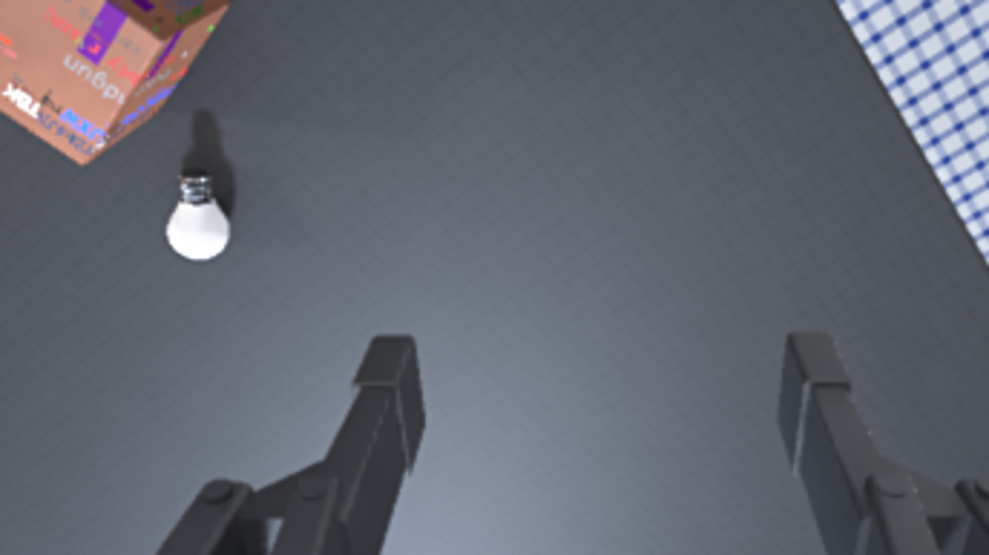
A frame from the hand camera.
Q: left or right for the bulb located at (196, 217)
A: left
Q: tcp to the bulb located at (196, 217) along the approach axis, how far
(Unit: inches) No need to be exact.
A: roughly 7 in
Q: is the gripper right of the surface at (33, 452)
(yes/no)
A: yes
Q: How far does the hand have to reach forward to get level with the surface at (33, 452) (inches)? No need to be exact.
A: roughly 8 in
